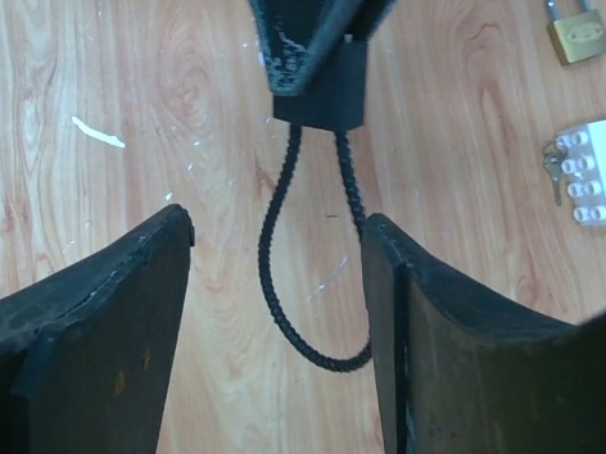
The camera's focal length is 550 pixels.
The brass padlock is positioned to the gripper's right.
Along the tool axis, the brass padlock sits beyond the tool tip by 8.6 in.
